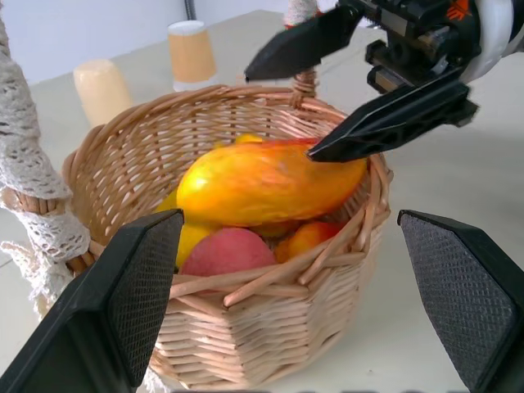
Side to side, the width of the mango is about 49 mm.
Checking the wicker basket against the mango, the one with less depth is the wicker basket.
The estimated length of the mango is 113 mm.
From the lens, the peach is about 182 mm away.
